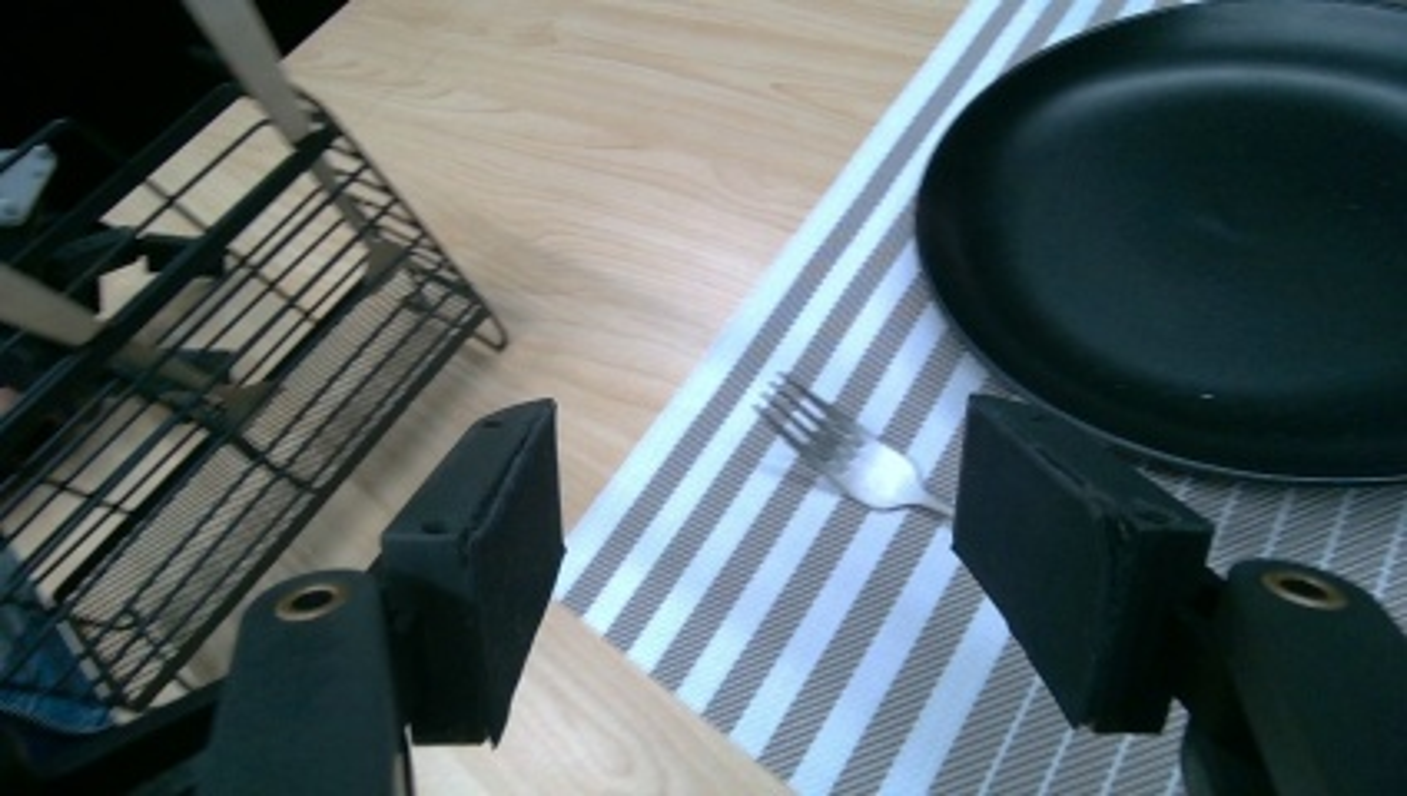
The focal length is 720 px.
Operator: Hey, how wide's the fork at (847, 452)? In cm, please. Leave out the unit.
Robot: 2.3
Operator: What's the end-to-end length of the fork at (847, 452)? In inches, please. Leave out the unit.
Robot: 3.0
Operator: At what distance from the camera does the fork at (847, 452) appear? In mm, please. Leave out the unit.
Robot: 262
